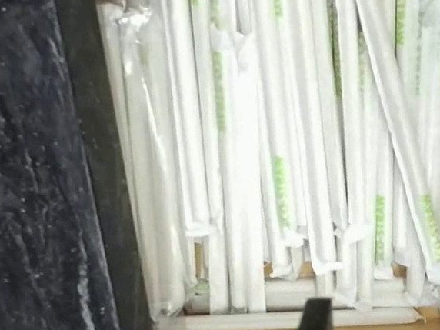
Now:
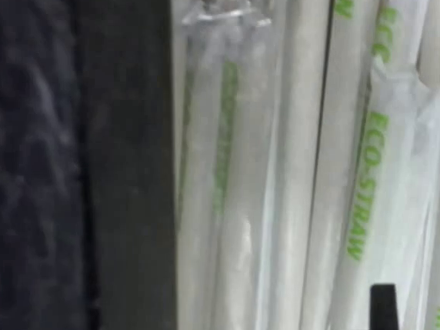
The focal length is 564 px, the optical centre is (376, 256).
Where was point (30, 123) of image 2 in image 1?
[50, 56]
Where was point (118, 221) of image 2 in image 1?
[85, 93]
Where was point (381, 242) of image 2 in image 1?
[236, 122]
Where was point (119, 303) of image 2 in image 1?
[90, 125]
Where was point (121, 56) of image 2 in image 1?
[77, 32]
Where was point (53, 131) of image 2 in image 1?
[57, 58]
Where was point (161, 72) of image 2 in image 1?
[96, 38]
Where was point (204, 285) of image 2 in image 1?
[147, 155]
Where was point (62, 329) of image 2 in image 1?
[70, 132]
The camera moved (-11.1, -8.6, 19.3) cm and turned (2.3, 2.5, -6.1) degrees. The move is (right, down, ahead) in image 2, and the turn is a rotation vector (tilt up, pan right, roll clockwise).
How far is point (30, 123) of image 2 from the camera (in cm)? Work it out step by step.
Match in image 1: (50, 56)
Lens distortion: small
With the camera's turn undone = (50, 56) rotated by (-2.3, -2.5, 6.1) degrees = (44, 41)
Parallax in y = 41 - 123 = -82 px
Pixels from centre = 41 - 256 = -215 px
Depth = (focal length * move down - pixels from centre * move ahead) / parallax = (564 * (-8.6) - (-215) * 19.3) / (-82) = (-4850.4 - (-4149.5)) / (-82) = -700.9 / (-82) = 8.5 cm
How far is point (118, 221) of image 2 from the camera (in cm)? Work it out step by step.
Match in image 1: (85, 93)
Lens distortion: small
With the camera's turn undone = (85, 93) rotated by (-2.3, -2.5, 6.1) degrees = (75, 82)
Parallax in y = 82 - 221 = -139 px
Pixels from centre = 82 - 256 = -174 px
Depth = (focal length * move down - pixels from centre * move ahead) / parallax = (564 * (-8.6) - (-174) * 19.3) / (-139) = (-4850.4 - (-3358.2)) / (-139) = -1492.2 / (-139) = 10.7 cm
